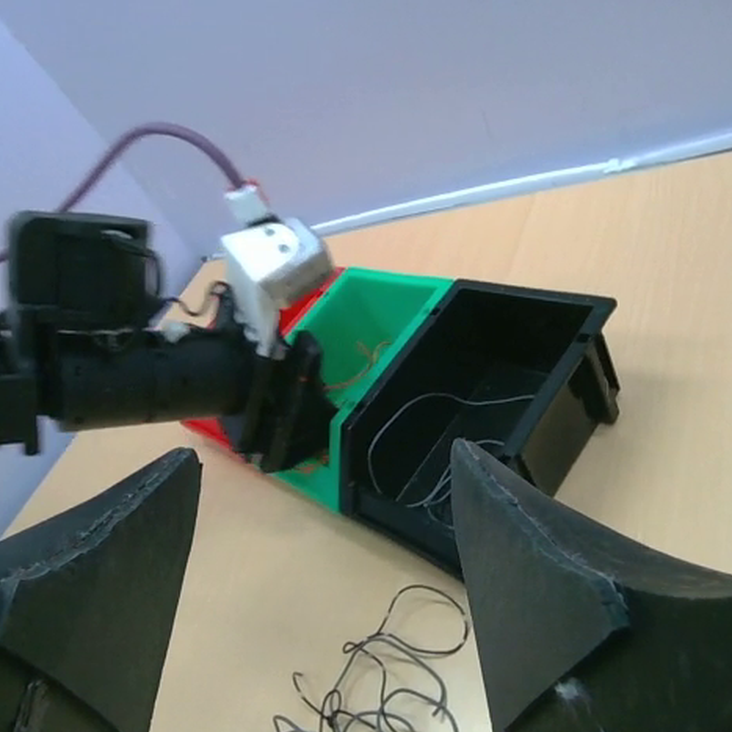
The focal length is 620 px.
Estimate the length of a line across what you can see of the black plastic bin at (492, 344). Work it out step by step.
Physical size ≈ 18.6 cm
Edge pixels: (388, 535), (579, 295)
Apparent size = √((579 - 388)² + (535 - 295)²) = 307 px
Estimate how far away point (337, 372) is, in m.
0.536
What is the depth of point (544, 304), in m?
0.385
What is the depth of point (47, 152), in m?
0.786
